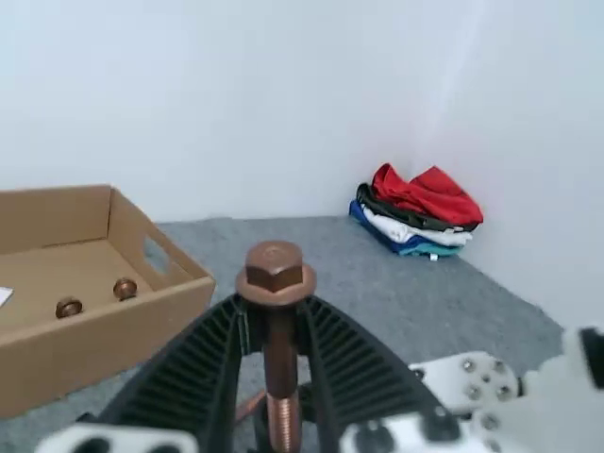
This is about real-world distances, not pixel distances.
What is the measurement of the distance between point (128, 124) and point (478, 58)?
56.7 centimetres

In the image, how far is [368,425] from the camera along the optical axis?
75 millimetres

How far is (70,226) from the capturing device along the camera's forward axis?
1.453 feet

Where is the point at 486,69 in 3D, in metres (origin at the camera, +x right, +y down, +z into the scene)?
(0.306, -0.259, 0.704)

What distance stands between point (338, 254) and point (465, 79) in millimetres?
387

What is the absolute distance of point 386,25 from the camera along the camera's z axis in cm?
62.8

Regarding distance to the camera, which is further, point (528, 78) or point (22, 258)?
point (528, 78)

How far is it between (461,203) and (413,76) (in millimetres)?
226

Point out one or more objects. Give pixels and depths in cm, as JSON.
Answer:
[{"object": "bolt", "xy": [275, 274], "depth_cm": 11.1}]

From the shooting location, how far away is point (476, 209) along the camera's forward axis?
71.5cm

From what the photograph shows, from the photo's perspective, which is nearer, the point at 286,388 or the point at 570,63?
the point at 286,388

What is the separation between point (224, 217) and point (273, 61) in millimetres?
226

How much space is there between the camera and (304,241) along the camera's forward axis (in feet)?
2.07

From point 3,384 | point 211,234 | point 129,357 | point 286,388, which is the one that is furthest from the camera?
point 211,234

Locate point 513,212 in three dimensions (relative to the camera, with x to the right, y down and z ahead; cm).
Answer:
(34.1, -2.3, 68.3)

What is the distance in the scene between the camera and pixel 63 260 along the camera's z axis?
0.43 meters

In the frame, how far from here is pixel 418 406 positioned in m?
0.08

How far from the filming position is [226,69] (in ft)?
1.70
